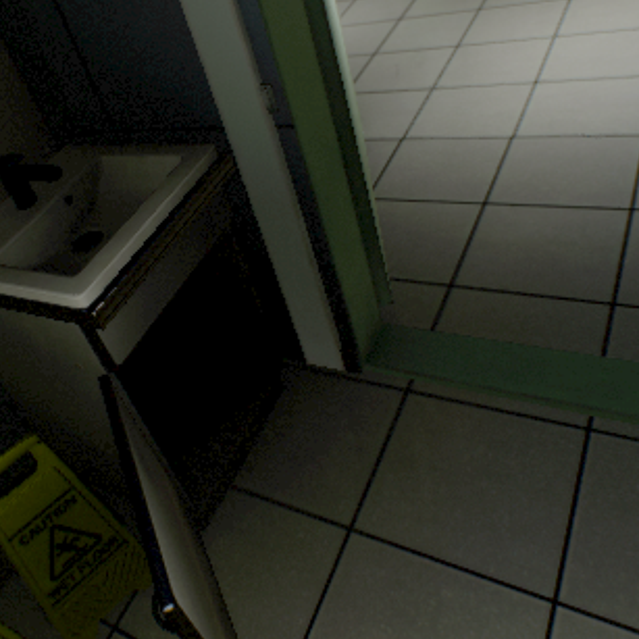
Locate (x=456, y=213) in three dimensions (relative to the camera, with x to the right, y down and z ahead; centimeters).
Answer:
(54, -45, 286)

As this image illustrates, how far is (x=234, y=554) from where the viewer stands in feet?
6.46

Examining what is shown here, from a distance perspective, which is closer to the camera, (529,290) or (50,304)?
(50,304)

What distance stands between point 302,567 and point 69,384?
805 millimetres

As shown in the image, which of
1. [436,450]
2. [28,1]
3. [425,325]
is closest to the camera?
[28,1]

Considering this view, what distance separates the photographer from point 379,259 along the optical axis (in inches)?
93.3

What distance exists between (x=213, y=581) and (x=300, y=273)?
0.90 m

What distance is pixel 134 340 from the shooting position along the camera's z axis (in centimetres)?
154

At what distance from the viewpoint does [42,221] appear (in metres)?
1.65

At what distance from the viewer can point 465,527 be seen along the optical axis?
1916mm

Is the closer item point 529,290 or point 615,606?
point 615,606

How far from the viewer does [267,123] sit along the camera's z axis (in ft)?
5.61

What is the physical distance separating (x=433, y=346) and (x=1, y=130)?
60.3 inches

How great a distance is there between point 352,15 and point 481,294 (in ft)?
10.2

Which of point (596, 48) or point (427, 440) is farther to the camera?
point (596, 48)

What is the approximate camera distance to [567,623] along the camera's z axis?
1.72 m

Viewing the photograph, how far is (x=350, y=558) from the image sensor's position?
1906 mm

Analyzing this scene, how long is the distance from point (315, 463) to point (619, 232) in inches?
54.1

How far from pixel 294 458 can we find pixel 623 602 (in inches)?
34.6

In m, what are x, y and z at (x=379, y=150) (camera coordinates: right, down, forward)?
(0.28, -0.85, 3.34)

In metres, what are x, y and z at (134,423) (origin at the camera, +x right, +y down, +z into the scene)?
(-0.45, 0.25, 1.59)

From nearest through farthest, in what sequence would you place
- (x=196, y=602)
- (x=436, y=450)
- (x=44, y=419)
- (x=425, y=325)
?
(x=196, y=602), (x=44, y=419), (x=436, y=450), (x=425, y=325)

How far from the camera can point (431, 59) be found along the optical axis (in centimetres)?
393
